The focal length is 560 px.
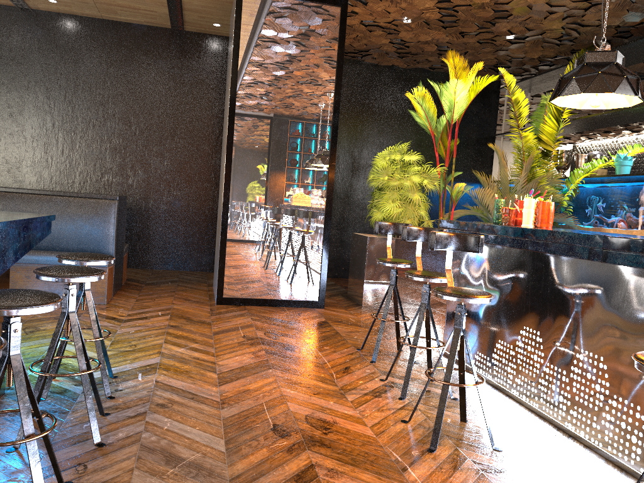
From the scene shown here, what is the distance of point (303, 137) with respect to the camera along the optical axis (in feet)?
20.9

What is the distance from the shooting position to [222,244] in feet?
20.5

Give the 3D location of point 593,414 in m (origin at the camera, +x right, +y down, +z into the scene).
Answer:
(1.47, 0.94, 3.03)

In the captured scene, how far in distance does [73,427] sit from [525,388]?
2.71 meters

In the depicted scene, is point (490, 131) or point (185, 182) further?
point (490, 131)

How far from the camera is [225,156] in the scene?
6.23 meters

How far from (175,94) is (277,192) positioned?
3363 millimetres

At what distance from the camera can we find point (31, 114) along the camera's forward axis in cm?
822

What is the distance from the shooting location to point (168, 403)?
3.22m

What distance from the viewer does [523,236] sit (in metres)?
3.58

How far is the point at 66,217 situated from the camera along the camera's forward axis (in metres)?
5.99

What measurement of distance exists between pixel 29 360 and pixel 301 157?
359 centimetres

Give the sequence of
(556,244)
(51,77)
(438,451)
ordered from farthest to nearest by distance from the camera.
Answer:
(51,77), (556,244), (438,451)

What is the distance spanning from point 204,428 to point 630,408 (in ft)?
7.08

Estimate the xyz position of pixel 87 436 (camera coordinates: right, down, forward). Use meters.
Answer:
(-1.14, 0.95, 2.71)

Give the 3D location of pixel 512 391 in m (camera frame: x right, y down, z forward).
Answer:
(1.30, 1.02, 3.79)

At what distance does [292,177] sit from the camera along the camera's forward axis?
6.38 meters

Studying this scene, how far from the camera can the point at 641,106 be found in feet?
21.3

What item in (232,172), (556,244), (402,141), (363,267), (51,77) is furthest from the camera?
(402,141)

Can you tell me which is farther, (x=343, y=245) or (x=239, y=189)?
(x=343, y=245)

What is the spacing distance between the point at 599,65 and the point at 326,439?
299cm

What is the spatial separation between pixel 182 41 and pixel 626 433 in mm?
7973

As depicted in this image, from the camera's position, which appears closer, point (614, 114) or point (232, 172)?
point (232, 172)
